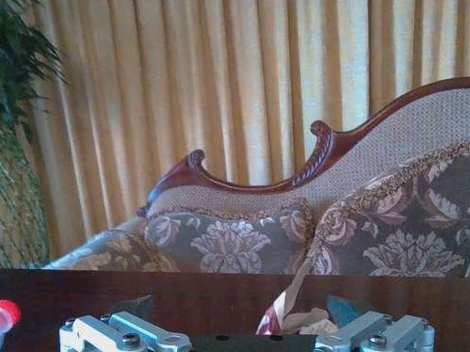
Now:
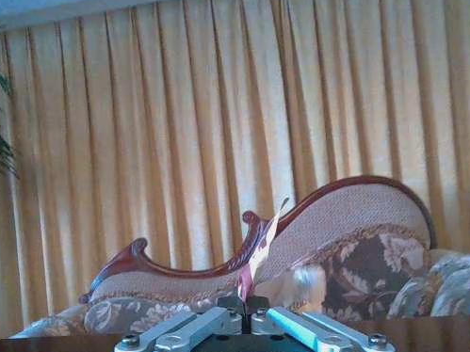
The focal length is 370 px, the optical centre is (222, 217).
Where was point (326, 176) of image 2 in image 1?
[409, 78]
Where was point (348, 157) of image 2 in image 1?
[440, 54]
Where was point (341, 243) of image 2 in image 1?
[430, 160]
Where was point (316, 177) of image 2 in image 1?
[397, 79]
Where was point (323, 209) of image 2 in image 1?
[408, 119]
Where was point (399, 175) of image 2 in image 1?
out of view
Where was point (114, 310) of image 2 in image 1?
[174, 225]
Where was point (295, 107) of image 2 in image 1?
out of view
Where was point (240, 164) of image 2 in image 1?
[307, 64]
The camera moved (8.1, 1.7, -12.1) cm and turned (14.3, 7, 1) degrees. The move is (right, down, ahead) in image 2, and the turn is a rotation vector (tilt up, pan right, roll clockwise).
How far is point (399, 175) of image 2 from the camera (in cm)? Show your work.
In image 1: out of view, so can't triangulate
Depth by eye ≈ 218.2 cm
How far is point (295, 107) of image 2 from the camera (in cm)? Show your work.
In image 1: out of view, so can't triangulate
Depth by eye ≈ 224.1 cm
